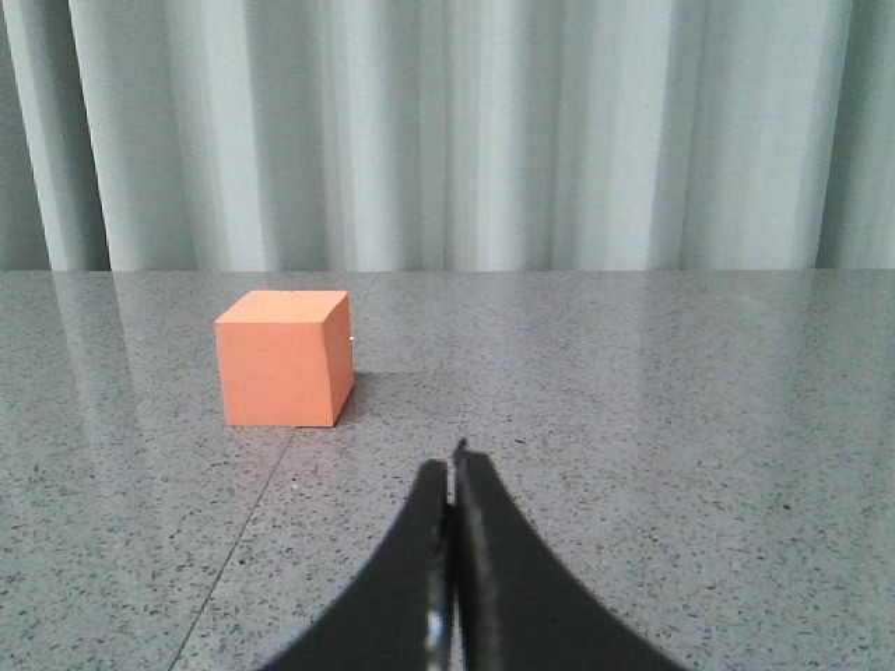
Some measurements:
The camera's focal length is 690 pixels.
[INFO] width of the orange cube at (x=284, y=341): 3.1in
